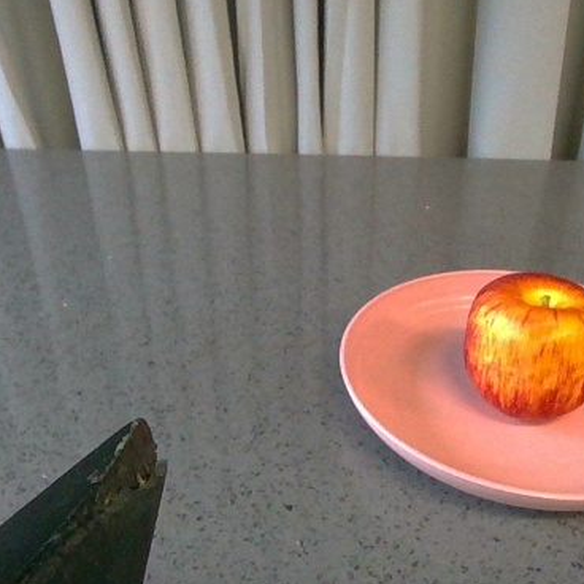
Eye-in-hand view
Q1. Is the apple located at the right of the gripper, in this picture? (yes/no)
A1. Yes.

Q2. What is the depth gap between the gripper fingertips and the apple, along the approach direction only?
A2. 0.16 meters.

